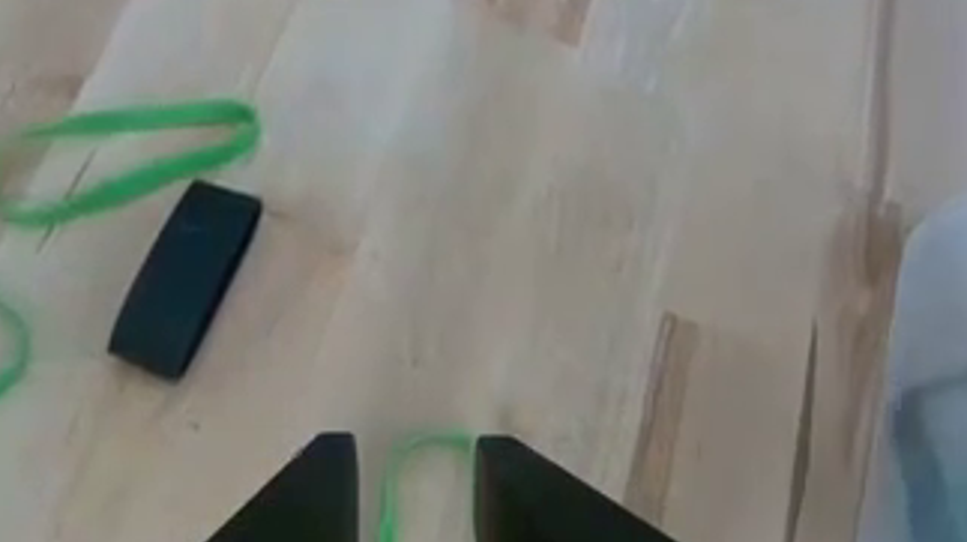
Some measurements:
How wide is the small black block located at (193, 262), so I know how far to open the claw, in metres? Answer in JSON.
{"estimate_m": 0.021}
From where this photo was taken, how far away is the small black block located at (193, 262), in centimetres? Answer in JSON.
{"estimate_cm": 24.8}
